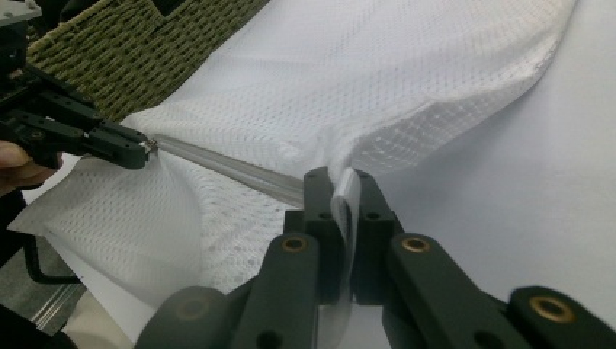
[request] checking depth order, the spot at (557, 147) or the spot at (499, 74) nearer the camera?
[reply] spot at (557, 147)
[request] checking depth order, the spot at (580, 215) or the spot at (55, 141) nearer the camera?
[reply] spot at (580, 215)
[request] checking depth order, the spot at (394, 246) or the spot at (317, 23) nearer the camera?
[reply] spot at (394, 246)
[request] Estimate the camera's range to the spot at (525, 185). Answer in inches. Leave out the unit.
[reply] 7.3
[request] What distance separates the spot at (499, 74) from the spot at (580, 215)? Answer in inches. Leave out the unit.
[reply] 4.6
